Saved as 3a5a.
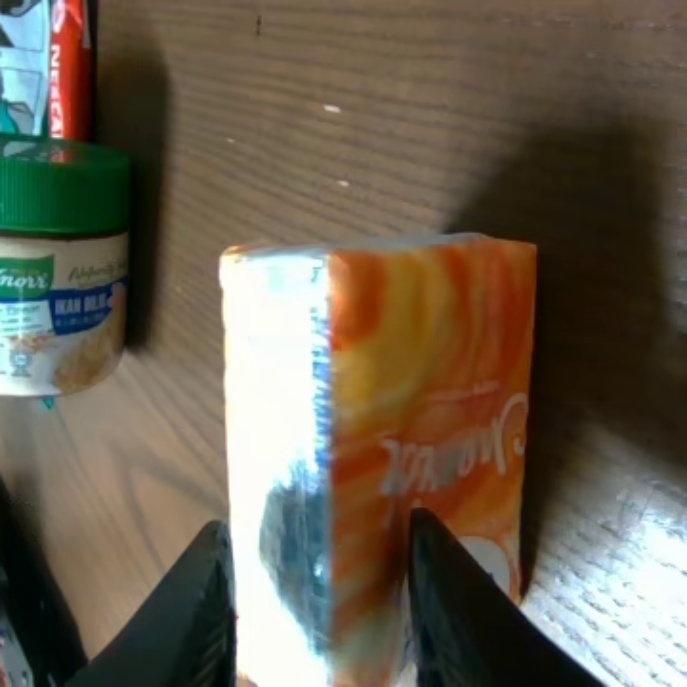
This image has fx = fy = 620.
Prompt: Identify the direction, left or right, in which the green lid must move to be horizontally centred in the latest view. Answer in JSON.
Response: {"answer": "right"}

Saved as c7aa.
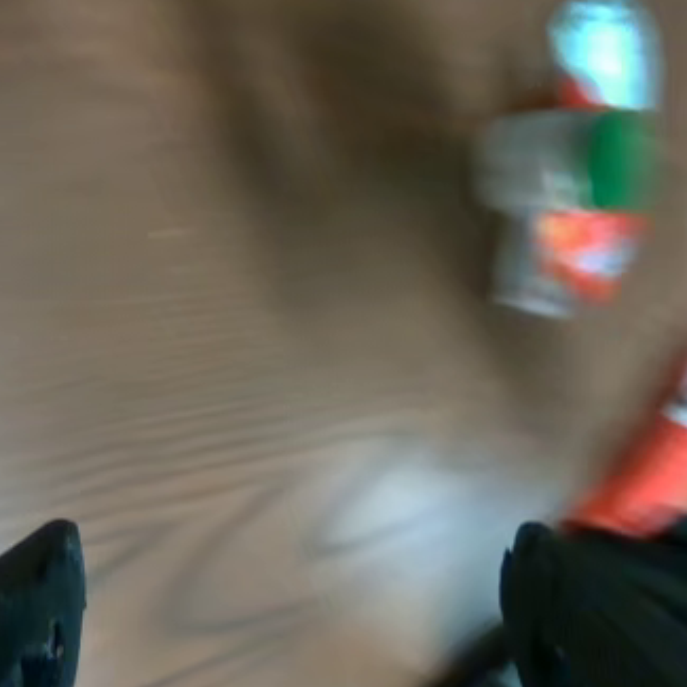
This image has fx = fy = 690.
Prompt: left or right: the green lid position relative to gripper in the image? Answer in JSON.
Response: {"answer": "right"}

